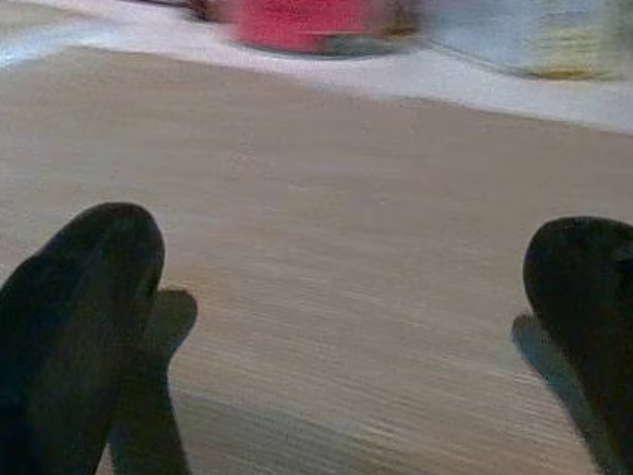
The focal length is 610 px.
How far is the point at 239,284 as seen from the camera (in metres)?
0.129

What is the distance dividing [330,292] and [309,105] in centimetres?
14.7

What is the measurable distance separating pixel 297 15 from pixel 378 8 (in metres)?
0.058

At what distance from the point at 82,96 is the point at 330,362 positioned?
18.3 cm

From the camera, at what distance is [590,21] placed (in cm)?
36.8

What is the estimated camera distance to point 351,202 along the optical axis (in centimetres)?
17.2

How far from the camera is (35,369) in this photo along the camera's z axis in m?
0.060

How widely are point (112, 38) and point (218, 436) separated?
0.325 m

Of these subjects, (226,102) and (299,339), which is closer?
(299,339)

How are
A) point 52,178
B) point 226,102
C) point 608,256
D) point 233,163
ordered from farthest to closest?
point 226,102
point 233,163
point 52,178
point 608,256

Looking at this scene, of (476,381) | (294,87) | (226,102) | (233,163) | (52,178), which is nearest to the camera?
(476,381)

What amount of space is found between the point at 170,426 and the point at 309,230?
0.216 feet

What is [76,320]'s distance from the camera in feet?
0.223

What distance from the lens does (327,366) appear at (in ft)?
0.356

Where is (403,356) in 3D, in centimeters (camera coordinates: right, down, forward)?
(1.6, 2.2, 11.3)

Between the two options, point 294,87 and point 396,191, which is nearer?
point 396,191

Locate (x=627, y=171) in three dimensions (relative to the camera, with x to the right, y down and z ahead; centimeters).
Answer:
(11.2, -2.4, 21.9)

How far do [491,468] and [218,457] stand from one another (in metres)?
0.042

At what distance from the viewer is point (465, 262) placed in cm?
14.7

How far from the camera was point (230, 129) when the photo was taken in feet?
0.721

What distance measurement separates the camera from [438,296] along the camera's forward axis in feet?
0.434

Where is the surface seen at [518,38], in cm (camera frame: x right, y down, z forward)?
(12.3, -12.1, 36.3)

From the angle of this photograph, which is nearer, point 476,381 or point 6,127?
point 476,381
